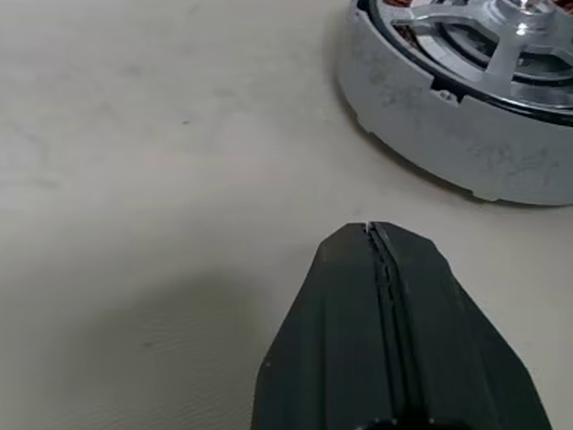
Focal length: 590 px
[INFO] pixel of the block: can't see any block
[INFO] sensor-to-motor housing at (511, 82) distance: 14.3 centimeters
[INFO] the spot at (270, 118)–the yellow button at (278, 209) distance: not in this picture
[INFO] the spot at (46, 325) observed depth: 11.6 centimeters
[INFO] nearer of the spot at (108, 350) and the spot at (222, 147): the spot at (108, 350)
